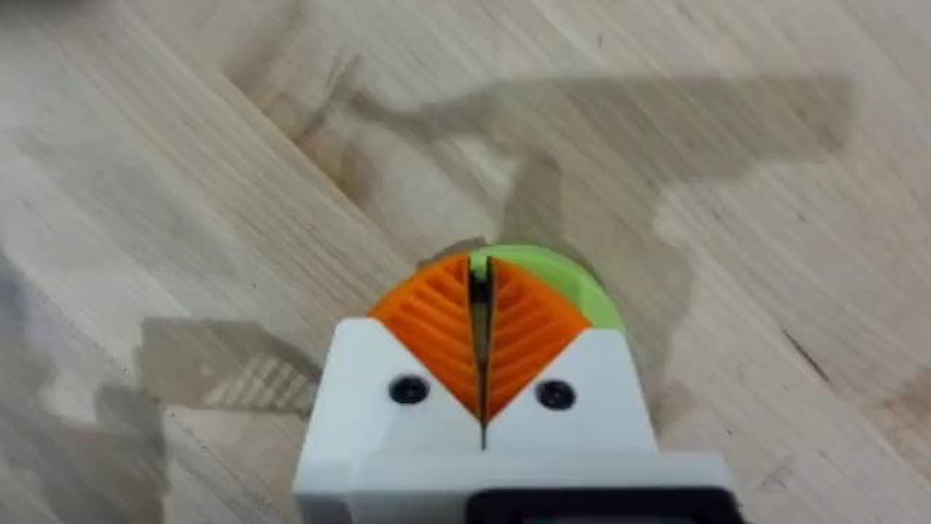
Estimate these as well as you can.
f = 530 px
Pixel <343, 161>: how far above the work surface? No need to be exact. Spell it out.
Zero centimetres.
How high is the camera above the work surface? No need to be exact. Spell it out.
Twenty-two centimetres.
